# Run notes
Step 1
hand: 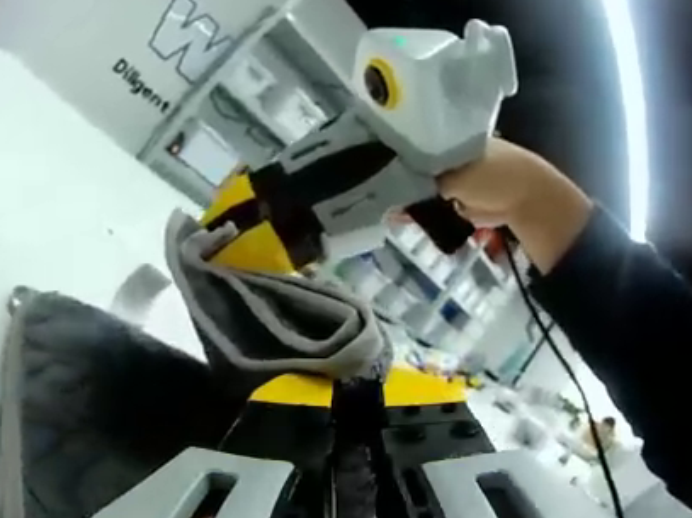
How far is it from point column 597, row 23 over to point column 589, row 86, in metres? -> around 0.68 meters
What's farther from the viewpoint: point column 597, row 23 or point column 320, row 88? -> point column 320, row 88
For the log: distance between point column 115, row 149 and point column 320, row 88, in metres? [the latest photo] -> around 2.44 meters
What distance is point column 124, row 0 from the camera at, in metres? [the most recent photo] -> around 1.91 meters
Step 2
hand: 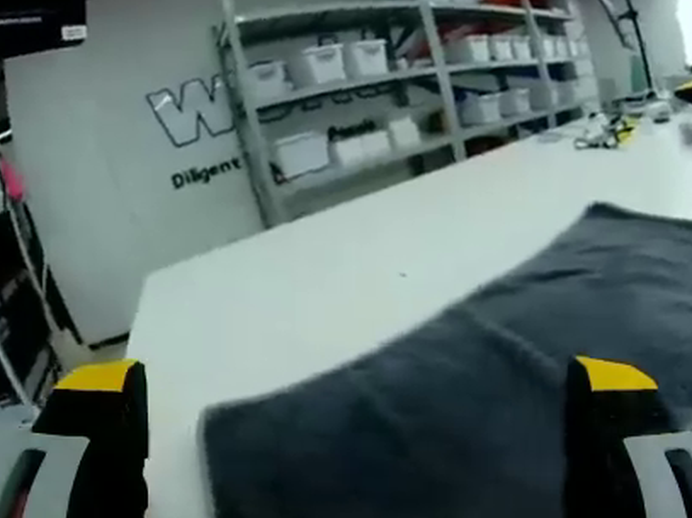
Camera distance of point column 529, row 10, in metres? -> around 3.10 meters
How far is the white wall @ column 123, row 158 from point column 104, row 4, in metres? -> around 1.45 meters
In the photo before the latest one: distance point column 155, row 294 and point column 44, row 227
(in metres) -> around 0.16 meters
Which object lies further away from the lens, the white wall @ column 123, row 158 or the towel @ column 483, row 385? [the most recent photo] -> the white wall
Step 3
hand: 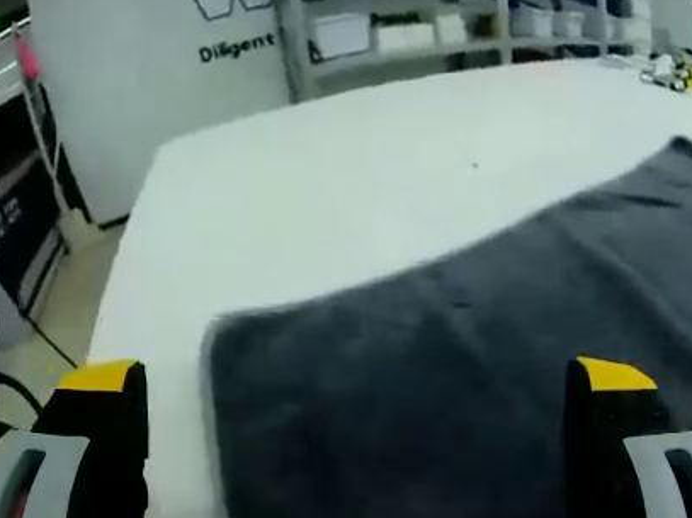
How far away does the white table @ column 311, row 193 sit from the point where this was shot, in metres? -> around 0.46 meters
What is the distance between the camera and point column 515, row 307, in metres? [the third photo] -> around 0.25 meters
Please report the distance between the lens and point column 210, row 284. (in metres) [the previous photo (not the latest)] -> around 0.78 meters
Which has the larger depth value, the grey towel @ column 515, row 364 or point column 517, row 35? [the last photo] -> point column 517, row 35
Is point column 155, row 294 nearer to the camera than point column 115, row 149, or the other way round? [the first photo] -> point column 155, row 294
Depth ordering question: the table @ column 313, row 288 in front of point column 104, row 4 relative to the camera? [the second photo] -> yes
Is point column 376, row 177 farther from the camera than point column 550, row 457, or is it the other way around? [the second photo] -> point column 376, row 177
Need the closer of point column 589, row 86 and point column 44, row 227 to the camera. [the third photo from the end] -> point column 44, row 227
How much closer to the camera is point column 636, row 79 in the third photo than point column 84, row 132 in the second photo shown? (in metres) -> 1.46 meters
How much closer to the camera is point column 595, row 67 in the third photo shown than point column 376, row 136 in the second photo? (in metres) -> 1.92 meters
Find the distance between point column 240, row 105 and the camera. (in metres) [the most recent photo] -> around 2.71 meters
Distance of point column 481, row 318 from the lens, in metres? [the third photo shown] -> around 0.25 meters
